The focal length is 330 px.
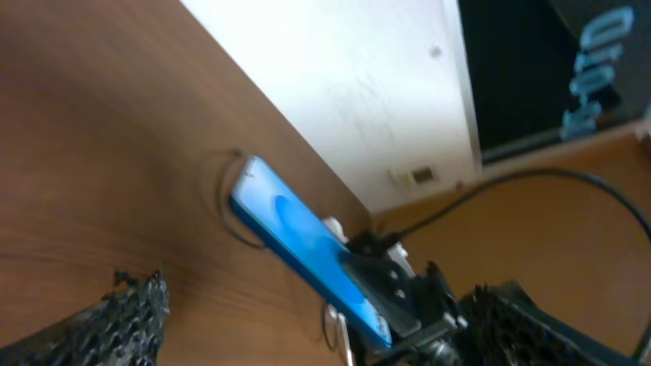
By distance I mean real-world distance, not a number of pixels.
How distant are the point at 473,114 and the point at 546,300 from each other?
19.56 inches

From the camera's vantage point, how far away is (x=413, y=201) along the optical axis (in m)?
1.130

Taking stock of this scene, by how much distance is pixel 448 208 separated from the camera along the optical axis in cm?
106.3

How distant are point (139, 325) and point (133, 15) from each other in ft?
1.414

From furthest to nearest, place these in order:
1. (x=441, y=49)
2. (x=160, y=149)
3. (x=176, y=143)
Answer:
(x=441, y=49) → (x=176, y=143) → (x=160, y=149)

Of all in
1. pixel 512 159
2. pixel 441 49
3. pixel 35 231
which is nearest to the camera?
pixel 35 231

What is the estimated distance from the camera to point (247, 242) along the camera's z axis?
1.540 feet

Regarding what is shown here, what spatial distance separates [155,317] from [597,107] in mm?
1111

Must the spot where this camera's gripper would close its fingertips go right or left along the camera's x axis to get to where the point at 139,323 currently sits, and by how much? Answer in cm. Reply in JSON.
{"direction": "left", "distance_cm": 5.0}

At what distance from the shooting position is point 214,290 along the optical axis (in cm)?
38.3

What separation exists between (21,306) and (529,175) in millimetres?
1146

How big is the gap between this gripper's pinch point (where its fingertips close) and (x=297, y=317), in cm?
47.1

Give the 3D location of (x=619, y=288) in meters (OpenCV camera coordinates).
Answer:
(0.678, 0.241, 0.754)

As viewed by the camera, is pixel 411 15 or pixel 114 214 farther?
pixel 411 15

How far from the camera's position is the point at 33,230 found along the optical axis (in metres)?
0.238

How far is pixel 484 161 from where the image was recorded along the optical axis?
3.353 feet

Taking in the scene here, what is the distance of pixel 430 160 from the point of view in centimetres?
92.1

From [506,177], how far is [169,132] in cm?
98.8

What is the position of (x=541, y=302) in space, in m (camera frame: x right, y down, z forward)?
(0.537, 0.297, 0.816)

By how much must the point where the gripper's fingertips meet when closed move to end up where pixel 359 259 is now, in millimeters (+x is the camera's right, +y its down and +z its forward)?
(28, 28, 172)

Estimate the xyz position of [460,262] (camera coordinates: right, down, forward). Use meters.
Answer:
(0.391, 0.231, 0.961)

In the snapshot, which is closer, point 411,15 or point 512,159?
point 411,15

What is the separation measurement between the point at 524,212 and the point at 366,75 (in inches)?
25.52

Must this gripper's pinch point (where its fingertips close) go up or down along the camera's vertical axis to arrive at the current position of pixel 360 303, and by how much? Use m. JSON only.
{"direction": "down", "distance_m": 0.054}

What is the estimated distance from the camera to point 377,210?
3.861ft

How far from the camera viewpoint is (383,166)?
0.931m

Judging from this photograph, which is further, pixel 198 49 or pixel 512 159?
pixel 512 159
